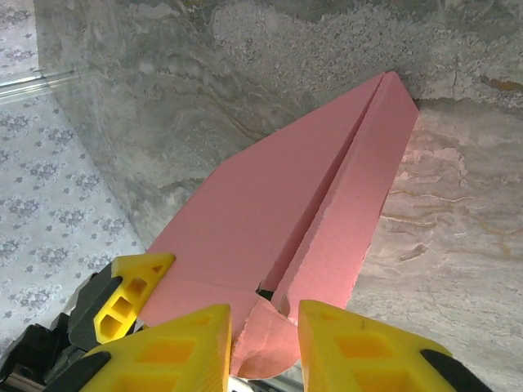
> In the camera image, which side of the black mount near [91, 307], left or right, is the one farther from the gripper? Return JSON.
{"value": "left"}
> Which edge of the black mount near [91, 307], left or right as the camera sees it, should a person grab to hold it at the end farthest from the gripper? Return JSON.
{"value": "left"}
